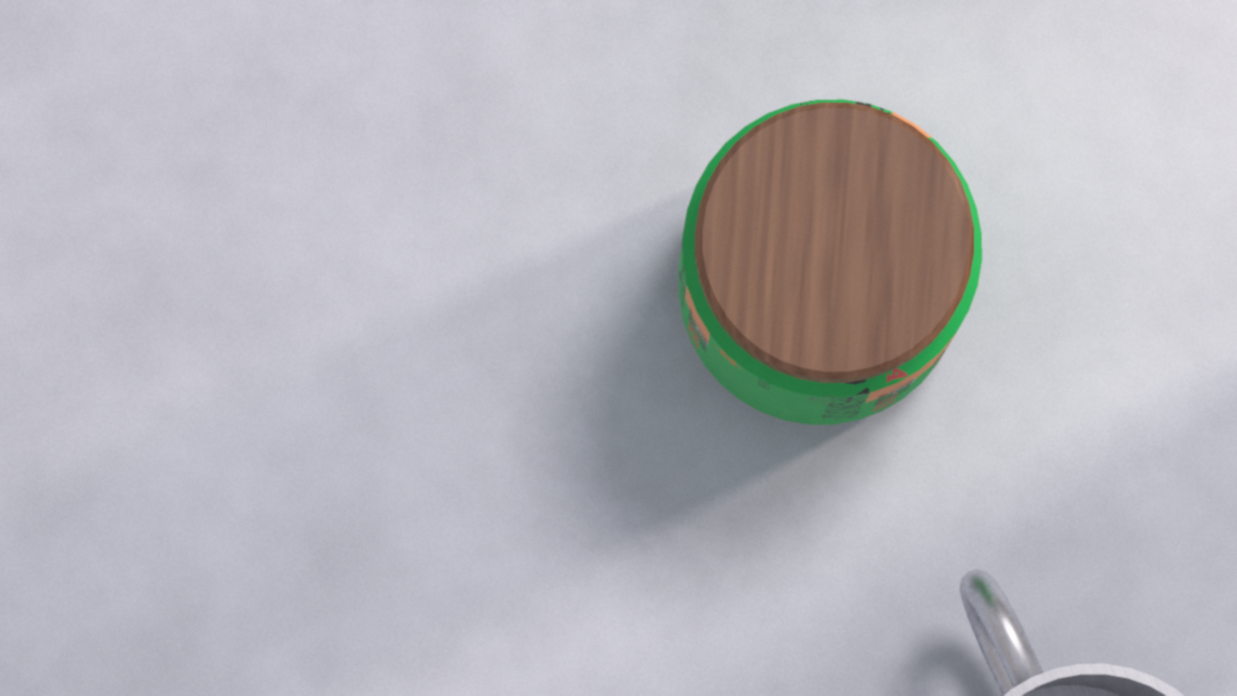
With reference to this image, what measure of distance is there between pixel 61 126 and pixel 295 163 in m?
0.073

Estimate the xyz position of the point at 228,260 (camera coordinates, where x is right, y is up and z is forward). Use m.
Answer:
(-0.120, 0.027, 1.719)

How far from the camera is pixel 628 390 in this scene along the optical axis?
171.6cm

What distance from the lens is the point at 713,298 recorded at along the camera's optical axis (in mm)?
1599

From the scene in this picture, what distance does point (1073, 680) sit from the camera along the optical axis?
1662 mm

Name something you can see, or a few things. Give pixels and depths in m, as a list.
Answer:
- jar (827,261): 1.600 m

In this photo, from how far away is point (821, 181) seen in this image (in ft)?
5.256

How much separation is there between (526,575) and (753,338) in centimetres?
14.9

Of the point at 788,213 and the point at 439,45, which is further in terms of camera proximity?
the point at 439,45

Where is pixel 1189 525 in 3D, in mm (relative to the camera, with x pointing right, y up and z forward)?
(175, -54, 1712)

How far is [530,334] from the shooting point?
1.717 metres

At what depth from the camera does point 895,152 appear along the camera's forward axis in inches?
63.11

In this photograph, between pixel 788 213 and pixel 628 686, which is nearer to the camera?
pixel 788 213

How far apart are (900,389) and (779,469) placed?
7.4cm

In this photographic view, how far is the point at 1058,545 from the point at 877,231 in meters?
0.157

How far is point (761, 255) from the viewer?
160.0 centimetres

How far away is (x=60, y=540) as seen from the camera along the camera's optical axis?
1.710 metres
